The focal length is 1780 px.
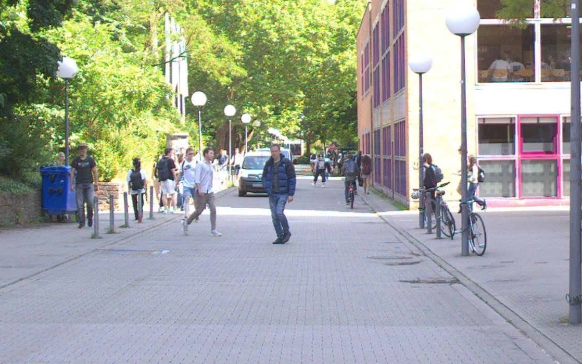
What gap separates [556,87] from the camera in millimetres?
52712

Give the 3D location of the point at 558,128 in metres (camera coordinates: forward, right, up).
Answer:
(62.66, 9.41, 1.88)

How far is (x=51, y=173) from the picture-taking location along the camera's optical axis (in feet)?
142

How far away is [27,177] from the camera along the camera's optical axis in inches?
1629

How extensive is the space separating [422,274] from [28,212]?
736 inches

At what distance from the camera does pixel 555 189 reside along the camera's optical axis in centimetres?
5307

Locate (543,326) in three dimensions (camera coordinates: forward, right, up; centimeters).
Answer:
(1611, 228, -130)

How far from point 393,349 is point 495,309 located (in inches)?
166

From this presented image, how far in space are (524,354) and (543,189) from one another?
3955 centimetres

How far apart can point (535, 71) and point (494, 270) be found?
31.3 metres

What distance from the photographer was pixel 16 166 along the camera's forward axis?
42229 mm

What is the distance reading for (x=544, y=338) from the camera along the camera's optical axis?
15.3m

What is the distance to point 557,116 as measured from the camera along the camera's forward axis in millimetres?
52829

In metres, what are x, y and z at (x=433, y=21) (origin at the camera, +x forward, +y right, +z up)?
(52.76, 4.24, 4.72)

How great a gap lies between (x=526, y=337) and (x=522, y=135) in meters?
48.0

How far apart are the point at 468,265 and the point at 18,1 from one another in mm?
20345

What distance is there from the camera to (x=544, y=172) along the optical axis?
174 feet

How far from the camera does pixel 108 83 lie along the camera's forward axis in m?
52.1
